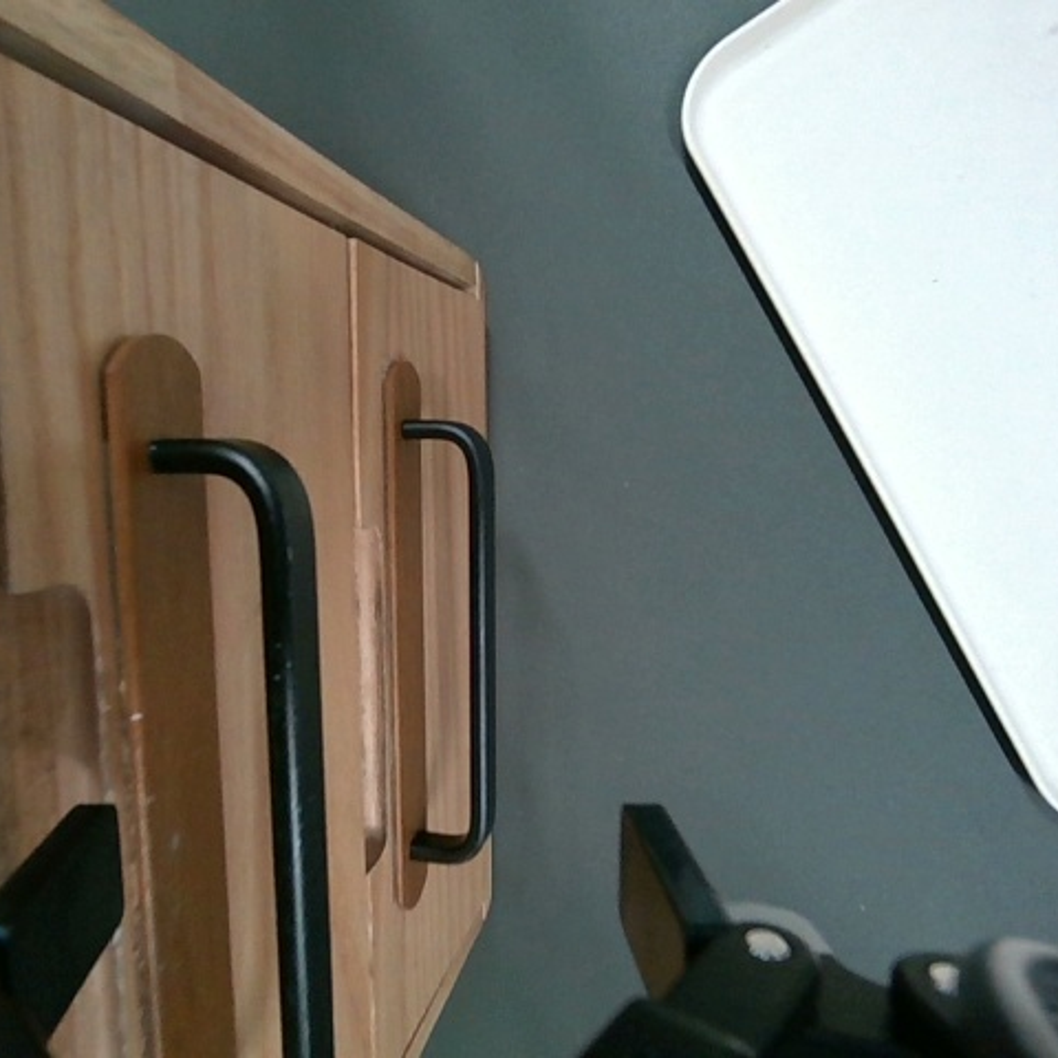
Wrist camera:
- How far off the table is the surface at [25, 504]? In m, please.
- It's 0.317 m up.
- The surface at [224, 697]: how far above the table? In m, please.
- It's 0.269 m up.
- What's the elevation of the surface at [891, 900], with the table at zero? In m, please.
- Its height is 0.000 m.
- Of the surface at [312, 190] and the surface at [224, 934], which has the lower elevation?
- The surface at [312, 190] is lower.
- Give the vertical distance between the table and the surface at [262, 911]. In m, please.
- It's 0.260 m up.
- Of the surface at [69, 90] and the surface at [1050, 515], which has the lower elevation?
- It's the surface at [1050, 515].
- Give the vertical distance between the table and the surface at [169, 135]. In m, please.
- Its height is 0.266 m.
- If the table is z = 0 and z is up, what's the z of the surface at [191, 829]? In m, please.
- Its height is 0.285 m.
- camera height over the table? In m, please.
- The camera is at 0.427 m.
